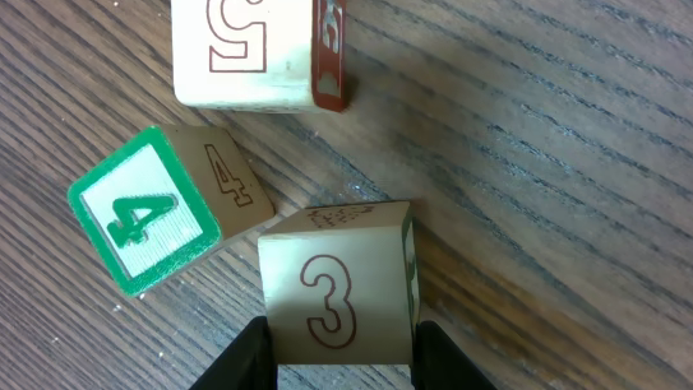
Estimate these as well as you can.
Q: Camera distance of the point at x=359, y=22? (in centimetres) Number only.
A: 10.7
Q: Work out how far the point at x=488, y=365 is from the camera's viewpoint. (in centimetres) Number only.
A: 11.1
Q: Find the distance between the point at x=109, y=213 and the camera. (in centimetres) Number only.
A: 9.4
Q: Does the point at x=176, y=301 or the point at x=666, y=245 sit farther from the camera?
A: point at x=176, y=301
